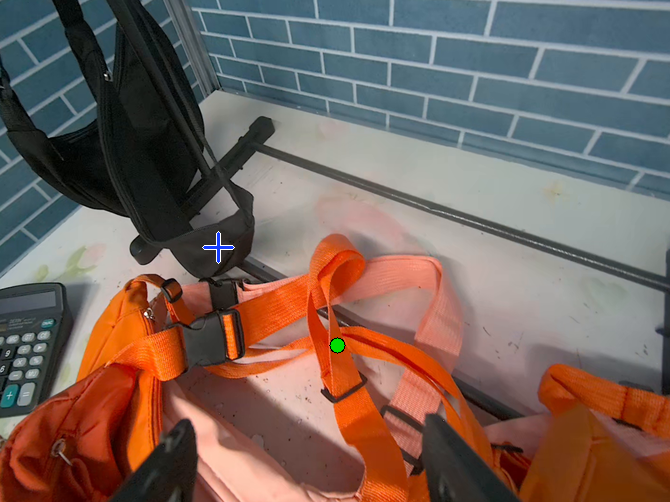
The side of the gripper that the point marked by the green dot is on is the right.
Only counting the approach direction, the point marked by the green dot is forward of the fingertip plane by 16 cm.
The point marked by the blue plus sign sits 22 cm from the gripper's fingertips.
